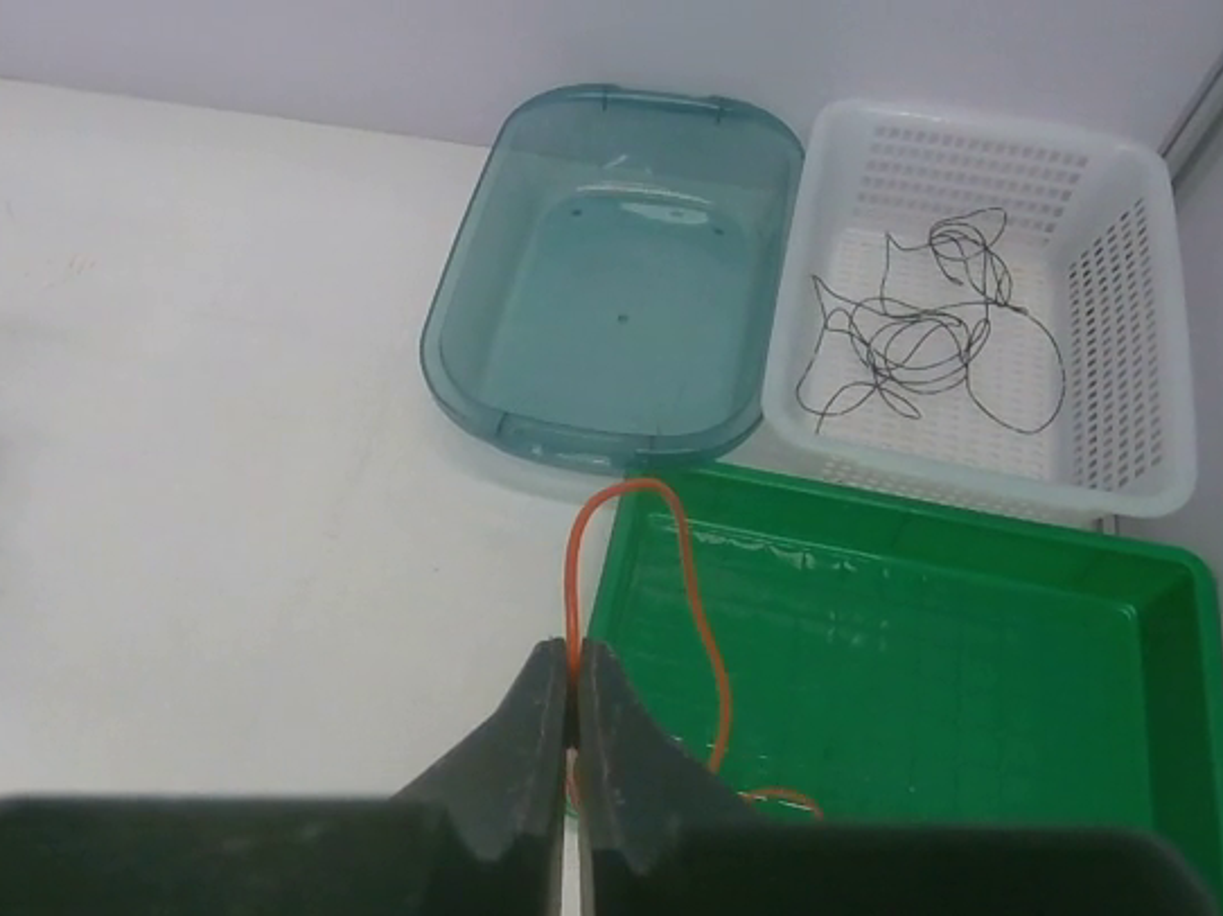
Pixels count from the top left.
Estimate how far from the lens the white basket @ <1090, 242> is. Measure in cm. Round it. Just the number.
71
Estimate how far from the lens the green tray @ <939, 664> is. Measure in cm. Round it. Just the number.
58
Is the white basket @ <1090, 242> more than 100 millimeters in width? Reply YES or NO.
YES
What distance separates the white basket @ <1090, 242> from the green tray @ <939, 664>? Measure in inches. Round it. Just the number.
15
